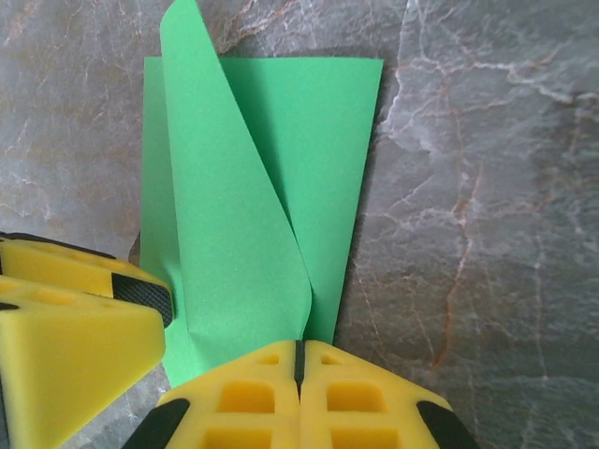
> Range to the surface at x=299, y=238? No need to be exact.
The camera is 9 centimetres from the surface at x=299, y=238.
> Please tell me the depth of the surface at x=267, y=27 as seen from the camera. No need to be exact.
Estimated at 9 centimetres.
> Which one is farther, camera-wise: the surface at x=131, y=250 or the surface at x=424, y=157?
The surface at x=131, y=250 is farther.
> what depth is the surface at x=197, y=429 at
No need to be exact.
Somewhere near 6 centimetres.
> Which is closer to the camera if you compare the surface at x=43, y=258 and the surface at x=562, y=403?
That's the surface at x=562, y=403.
> Distance between the surface at x=267, y=27 and the surface at x=131, y=250 please
No need to be exact.
About 11 centimetres apart.
